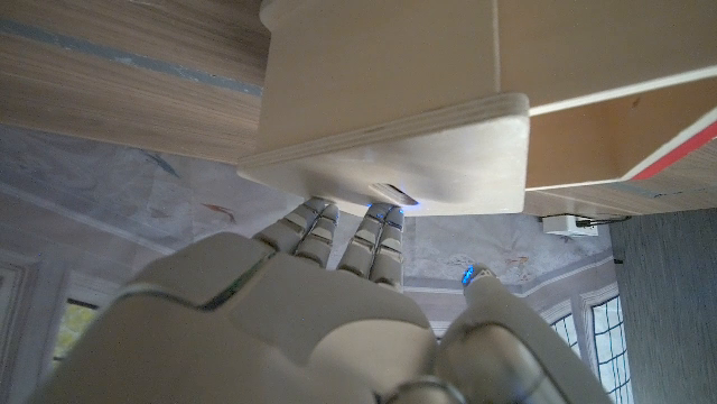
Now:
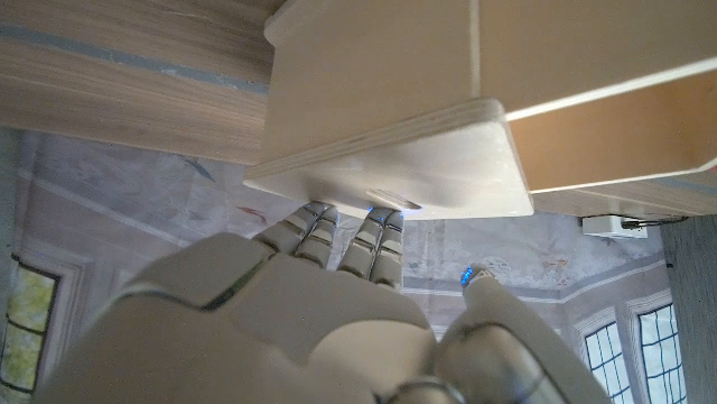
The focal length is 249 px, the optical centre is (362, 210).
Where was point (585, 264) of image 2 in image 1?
[544, 260]
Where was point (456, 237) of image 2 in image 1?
[427, 235]
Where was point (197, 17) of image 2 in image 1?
[151, 5]
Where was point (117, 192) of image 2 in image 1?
[68, 187]
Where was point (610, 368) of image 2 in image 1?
hidden
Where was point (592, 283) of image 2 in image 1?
[550, 278]
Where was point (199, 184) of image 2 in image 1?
[163, 180]
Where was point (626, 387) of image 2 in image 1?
hidden
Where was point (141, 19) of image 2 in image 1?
[88, 3]
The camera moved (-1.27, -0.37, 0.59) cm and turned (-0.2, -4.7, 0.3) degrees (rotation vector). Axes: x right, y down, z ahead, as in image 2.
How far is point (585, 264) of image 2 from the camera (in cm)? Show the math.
In image 1: (544, 260)
Lens distortion: small
Corrected for the turn = (544, 260) rotated by (0.2, 4.7, -0.3) degrees = (578, 261)
Parallax in x = 578 - 585 = -7 px, too small to triangulate
Depth ≈ 65.4 cm
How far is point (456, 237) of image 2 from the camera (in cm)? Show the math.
In image 1: (427, 235)
Lens distortion: small
Corrected for the turn = (427, 235) rotated by (0.2, 4.7, -0.3) degrees = (449, 234)
Parallax in x = 449 - 456 = -7 px, too small to triangulate
Depth ≈ 56.9 cm
